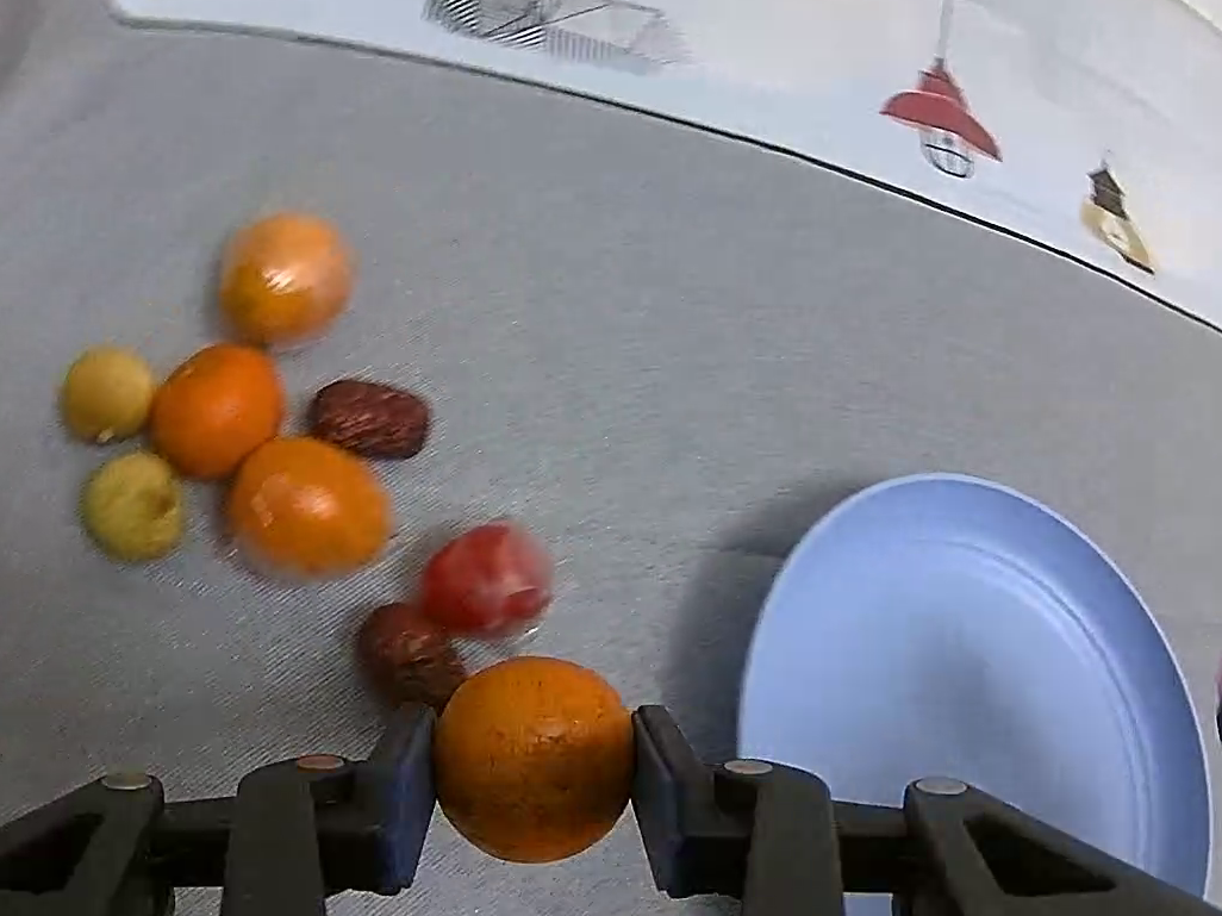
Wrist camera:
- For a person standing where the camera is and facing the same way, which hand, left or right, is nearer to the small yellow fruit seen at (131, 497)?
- left
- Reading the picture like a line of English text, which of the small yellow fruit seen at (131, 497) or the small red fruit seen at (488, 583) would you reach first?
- the small yellow fruit
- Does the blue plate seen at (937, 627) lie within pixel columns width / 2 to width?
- yes
